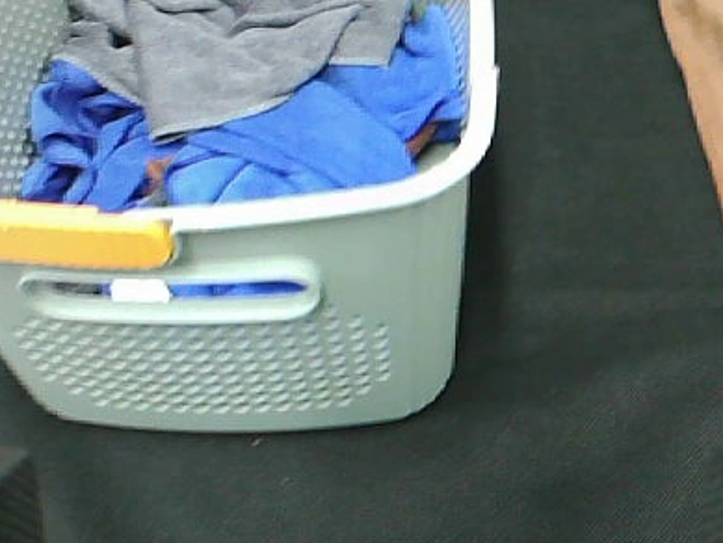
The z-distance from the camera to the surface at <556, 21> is 69.0 centimeters.
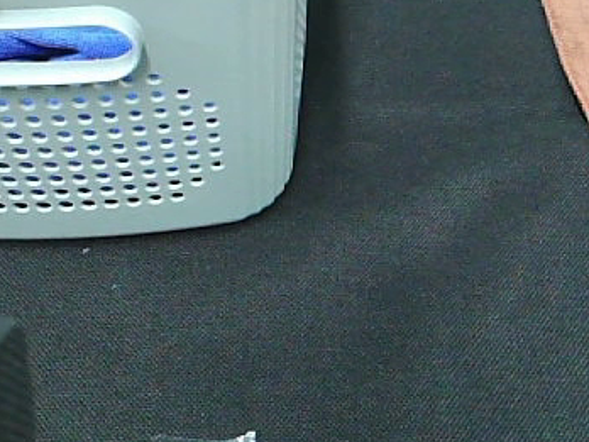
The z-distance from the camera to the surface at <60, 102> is 33.8 centimeters.
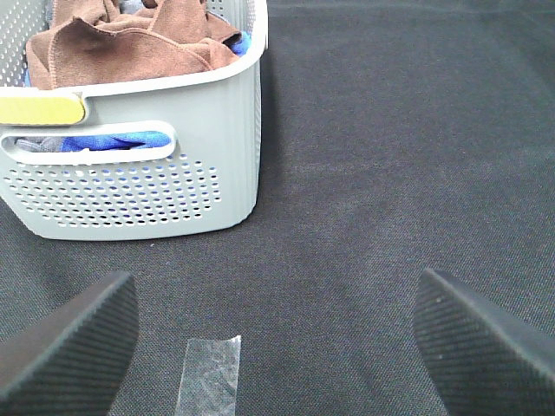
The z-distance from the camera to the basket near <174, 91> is 28.1 centimeters.
